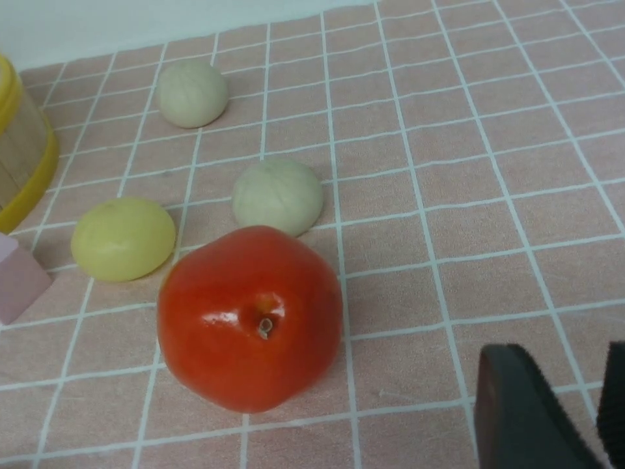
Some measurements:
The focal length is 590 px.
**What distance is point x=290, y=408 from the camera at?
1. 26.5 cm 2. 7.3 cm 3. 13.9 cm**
1.

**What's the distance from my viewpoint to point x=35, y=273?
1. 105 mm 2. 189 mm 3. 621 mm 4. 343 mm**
4.

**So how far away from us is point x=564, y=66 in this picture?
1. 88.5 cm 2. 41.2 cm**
2.

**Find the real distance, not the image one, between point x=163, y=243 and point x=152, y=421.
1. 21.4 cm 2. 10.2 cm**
2.

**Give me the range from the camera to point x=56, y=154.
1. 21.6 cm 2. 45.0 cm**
2.

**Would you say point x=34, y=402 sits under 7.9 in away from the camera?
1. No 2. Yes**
1.

